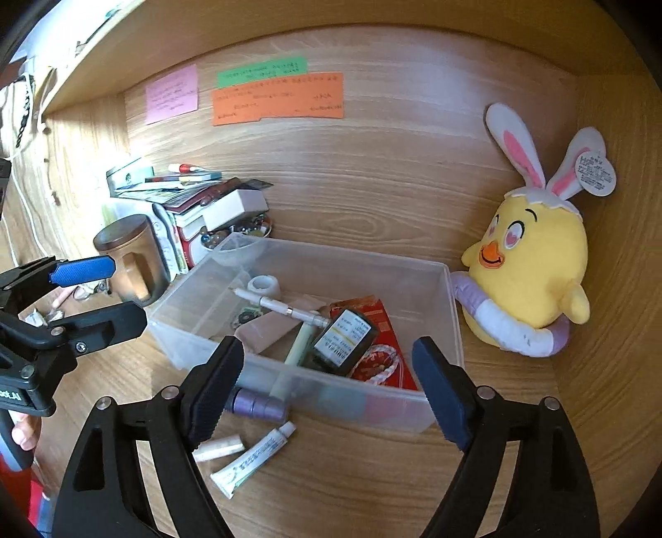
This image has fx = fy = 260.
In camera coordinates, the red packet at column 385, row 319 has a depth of 257 mm.
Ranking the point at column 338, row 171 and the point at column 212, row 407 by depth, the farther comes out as the point at column 338, row 171.
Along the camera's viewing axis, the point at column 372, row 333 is 207 mm out.
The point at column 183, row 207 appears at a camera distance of 301 mm.
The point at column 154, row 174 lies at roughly 405 mm from the camera.
